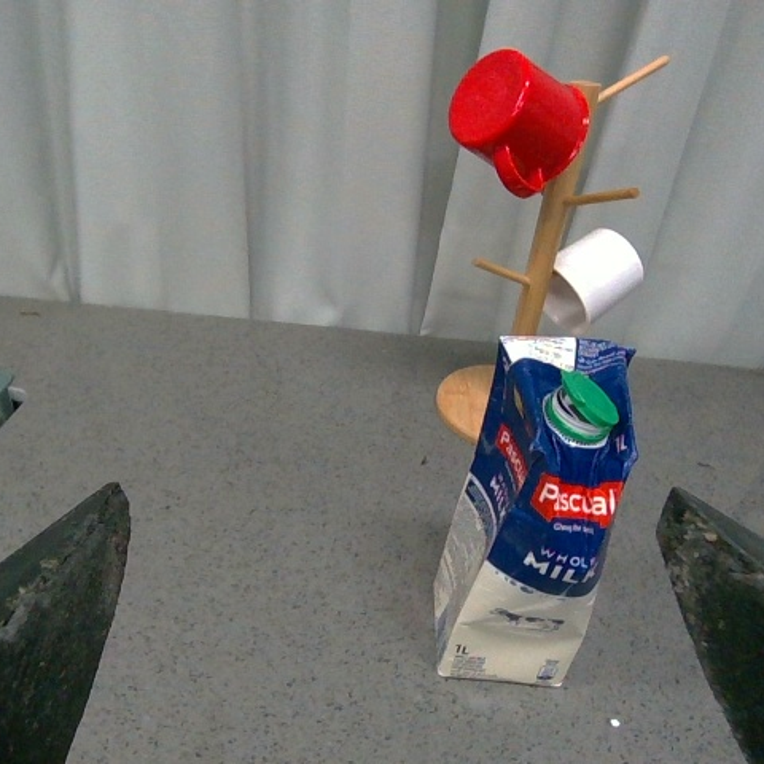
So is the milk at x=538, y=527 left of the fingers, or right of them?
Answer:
right
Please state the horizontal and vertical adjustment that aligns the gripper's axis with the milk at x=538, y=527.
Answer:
right: 8.2 centimetres, down: 12.7 centimetres
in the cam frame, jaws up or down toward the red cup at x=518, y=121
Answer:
up
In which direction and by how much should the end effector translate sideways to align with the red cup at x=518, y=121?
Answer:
right: 10.8 centimetres
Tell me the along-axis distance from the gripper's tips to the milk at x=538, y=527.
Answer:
approximately 13.5 centimetres
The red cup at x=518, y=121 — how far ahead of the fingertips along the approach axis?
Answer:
approximately 35.0 centimetres
